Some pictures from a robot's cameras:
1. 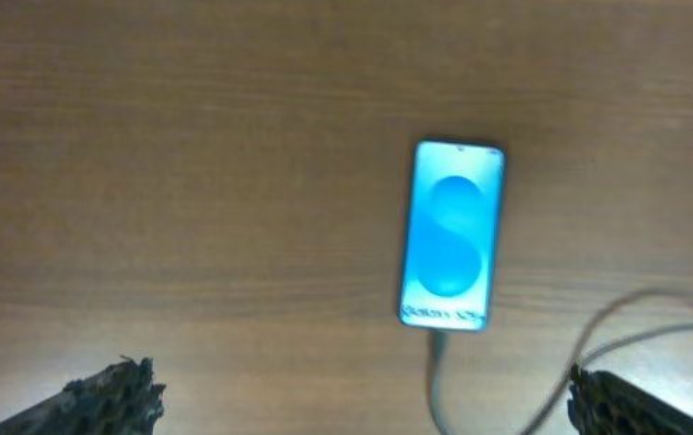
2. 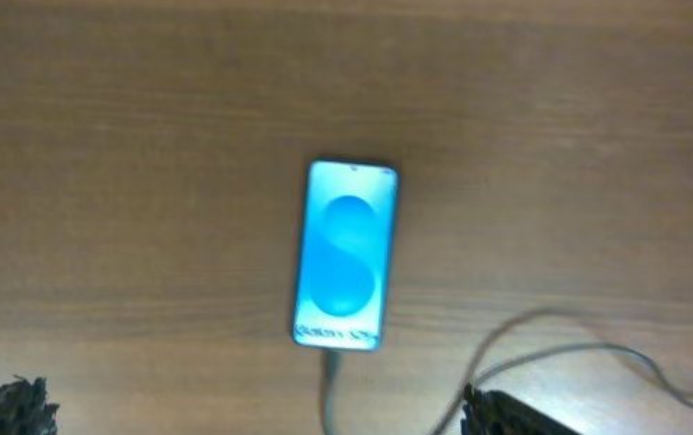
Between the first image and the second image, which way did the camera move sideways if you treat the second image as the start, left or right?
left
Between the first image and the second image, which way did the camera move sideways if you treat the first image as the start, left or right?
right
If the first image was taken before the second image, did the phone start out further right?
yes
